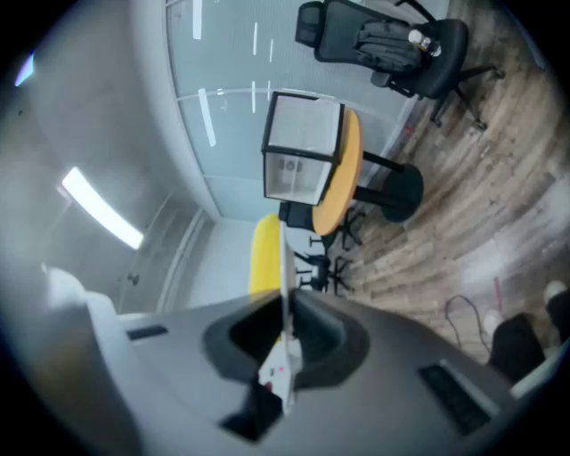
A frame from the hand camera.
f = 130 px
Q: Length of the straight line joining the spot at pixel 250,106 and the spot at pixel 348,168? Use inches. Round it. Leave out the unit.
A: 45
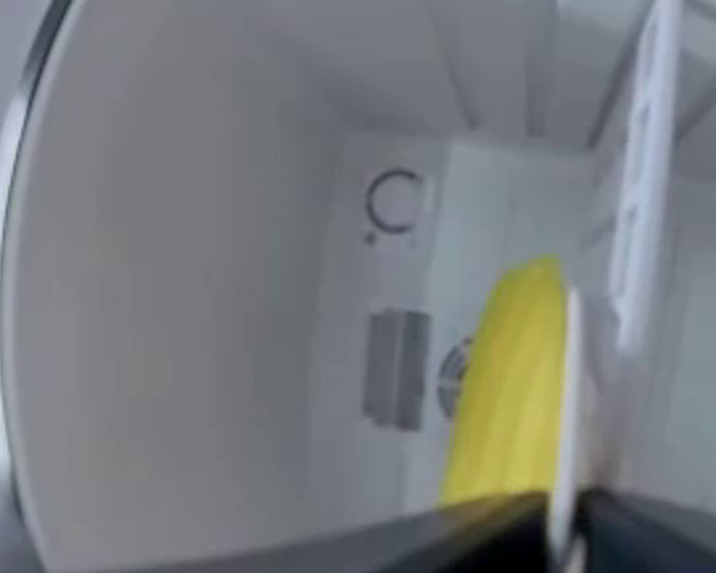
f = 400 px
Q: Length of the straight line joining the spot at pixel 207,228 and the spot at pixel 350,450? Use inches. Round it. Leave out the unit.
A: 7
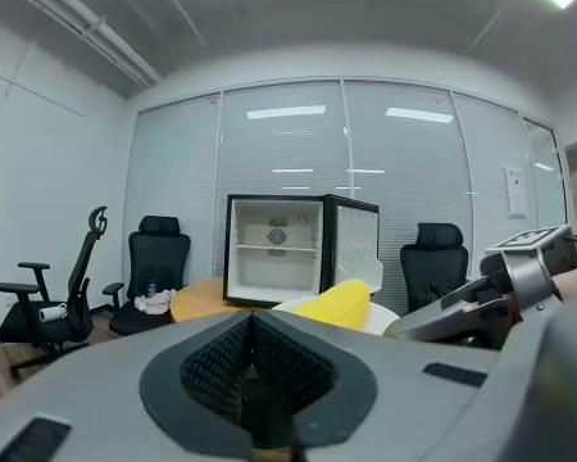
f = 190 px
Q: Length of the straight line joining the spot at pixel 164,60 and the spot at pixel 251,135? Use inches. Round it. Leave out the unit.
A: 69
